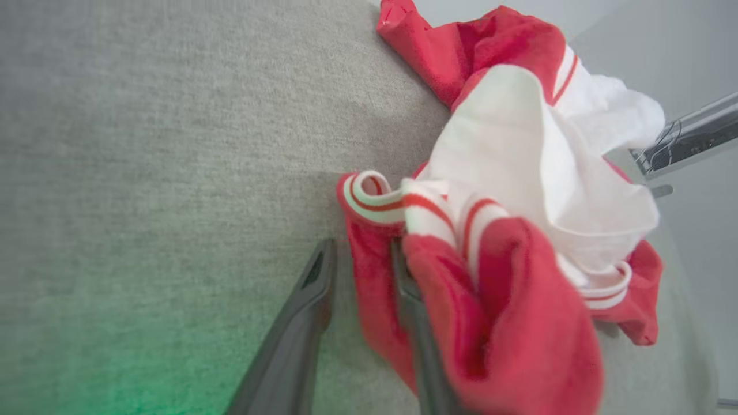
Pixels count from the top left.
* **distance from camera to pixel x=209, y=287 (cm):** 9
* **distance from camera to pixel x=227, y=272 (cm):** 9
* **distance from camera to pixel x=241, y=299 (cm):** 9
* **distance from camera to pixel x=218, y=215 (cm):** 10
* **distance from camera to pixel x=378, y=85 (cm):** 16
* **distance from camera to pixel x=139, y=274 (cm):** 8
